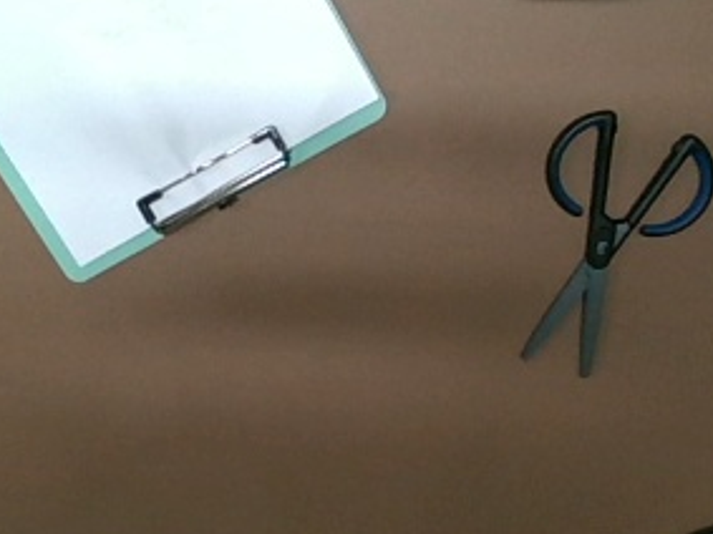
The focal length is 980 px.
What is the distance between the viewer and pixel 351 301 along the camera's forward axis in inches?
23.77

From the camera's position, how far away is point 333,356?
61.4 centimetres

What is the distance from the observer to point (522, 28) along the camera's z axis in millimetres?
557

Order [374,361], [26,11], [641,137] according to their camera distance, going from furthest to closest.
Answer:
1. [374,361]
2. [641,137]
3. [26,11]

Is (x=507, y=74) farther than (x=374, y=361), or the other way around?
(x=374, y=361)

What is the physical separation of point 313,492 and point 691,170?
30.8 cm

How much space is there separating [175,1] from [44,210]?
5.89 inches

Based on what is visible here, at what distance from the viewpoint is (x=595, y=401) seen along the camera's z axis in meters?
0.627

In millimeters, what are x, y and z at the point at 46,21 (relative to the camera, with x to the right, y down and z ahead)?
(-178, -141, 544)

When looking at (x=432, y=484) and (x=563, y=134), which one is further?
(x=432, y=484)

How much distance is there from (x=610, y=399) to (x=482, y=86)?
21.4cm

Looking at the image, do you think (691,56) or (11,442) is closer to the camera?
(691,56)

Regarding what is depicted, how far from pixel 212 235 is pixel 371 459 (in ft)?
0.589

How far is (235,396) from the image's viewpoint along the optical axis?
0.621 metres

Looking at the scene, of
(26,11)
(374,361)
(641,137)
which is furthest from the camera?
(374,361)

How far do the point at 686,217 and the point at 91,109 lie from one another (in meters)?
0.355

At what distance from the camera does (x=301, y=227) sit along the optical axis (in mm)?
589

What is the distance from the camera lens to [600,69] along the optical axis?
1.853ft

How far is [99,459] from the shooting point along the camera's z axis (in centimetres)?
63.2

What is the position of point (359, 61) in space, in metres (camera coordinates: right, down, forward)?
(0.001, -0.117, 0.557)

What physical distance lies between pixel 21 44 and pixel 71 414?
23.7 centimetres

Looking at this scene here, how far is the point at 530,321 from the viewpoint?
61.1 cm

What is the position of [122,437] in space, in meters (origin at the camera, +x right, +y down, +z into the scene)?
(-0.153, 0.111, 0.628)
